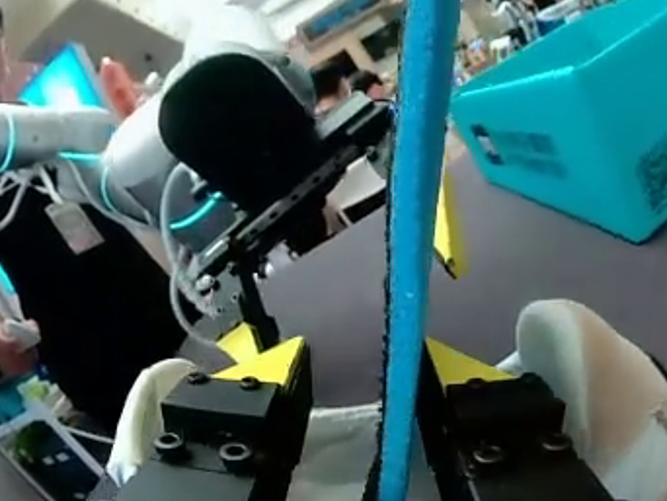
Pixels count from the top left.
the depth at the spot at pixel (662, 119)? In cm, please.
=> Approximately 21.2 centimetres.
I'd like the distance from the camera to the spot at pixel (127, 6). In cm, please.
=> Approximately 516.5 centimetres.
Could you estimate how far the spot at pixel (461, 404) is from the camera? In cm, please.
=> Approximately 8.1 centimetres.
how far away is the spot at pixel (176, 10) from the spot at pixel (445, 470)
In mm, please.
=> Approximately 8113 millimetres.
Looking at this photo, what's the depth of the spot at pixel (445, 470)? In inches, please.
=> Approximately 3.1 inches.
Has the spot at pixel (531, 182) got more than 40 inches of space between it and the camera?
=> No.
